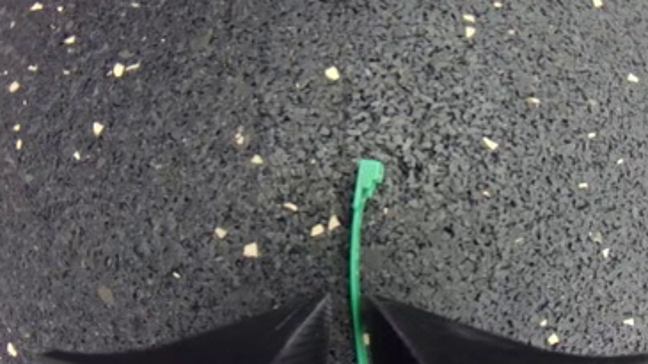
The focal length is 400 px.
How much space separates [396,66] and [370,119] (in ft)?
0.067

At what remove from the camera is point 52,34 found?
133 millimetres

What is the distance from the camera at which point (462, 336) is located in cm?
6.2

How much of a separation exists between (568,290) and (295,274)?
8.9 cm

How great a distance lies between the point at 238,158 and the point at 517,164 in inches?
3.44

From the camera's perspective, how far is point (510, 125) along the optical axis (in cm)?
12.0

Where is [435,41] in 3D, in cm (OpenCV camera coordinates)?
(3.7, -4.7, 12.5)

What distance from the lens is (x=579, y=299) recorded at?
11.1cm

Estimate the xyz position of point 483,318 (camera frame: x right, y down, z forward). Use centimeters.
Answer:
(4.8, 4.2, 11.1)

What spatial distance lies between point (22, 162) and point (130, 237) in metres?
0.061

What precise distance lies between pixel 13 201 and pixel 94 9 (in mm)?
81

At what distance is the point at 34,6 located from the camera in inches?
5.36

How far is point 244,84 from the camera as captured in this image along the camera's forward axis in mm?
125

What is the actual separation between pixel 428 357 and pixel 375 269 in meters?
0.061

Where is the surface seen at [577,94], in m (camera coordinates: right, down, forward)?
(0.090, -0.032, 0.121)

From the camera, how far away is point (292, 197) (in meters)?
0.119

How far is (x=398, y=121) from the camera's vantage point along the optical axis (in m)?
0.121

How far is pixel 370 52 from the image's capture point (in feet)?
0.411
